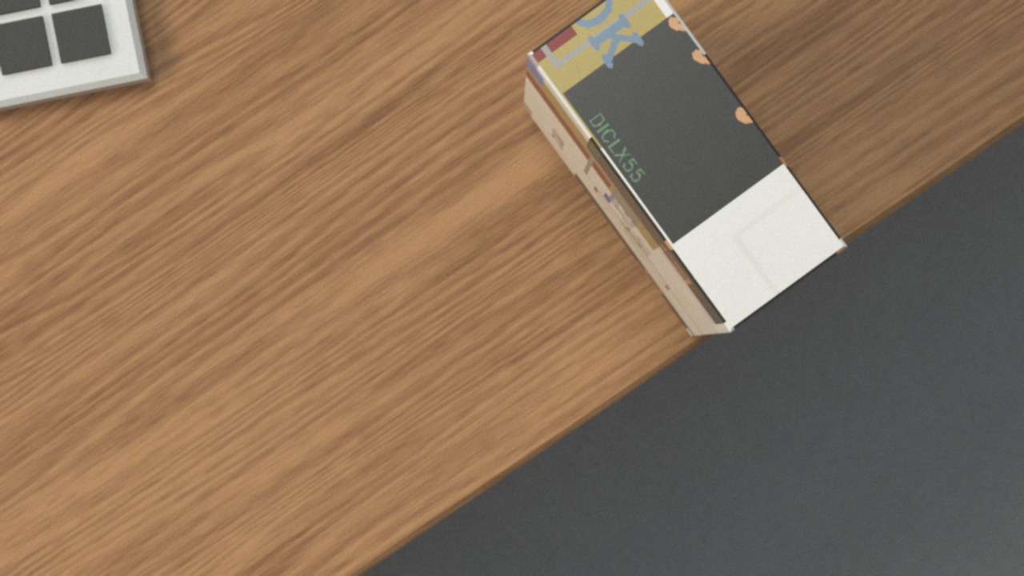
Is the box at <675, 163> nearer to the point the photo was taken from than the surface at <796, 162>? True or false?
True
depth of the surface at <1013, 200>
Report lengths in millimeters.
1804 millimeters
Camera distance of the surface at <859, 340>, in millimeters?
1802 millimeters
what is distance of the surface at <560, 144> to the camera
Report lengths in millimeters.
943 millimeters
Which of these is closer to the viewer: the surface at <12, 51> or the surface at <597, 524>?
The surface at <12, 51>
